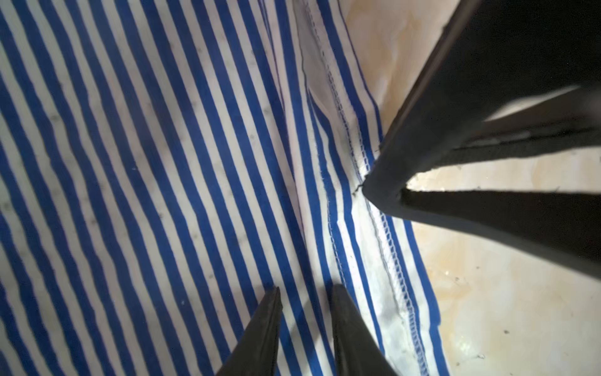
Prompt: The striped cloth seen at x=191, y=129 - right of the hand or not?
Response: no

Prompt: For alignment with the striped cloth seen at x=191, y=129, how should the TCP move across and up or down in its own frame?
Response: 4.8cm left, 6.6cm up.

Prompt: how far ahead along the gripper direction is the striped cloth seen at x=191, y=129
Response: 2.9cm forward.

